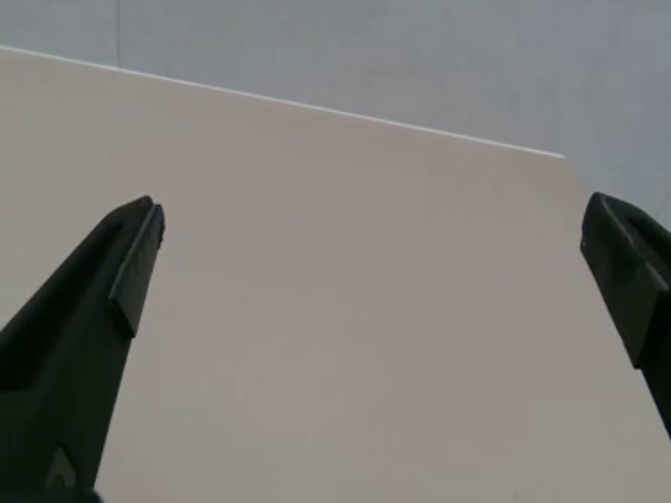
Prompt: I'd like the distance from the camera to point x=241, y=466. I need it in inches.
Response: 12.8 inches.

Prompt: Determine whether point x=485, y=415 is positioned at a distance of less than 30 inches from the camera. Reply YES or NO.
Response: YES.

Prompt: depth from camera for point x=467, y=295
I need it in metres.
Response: 0.463 metres.

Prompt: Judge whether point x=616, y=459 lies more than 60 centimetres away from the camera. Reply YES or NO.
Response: NO.

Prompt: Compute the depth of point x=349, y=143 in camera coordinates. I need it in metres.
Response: 0.603 metres.

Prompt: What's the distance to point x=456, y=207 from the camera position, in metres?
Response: 0.553 metres.

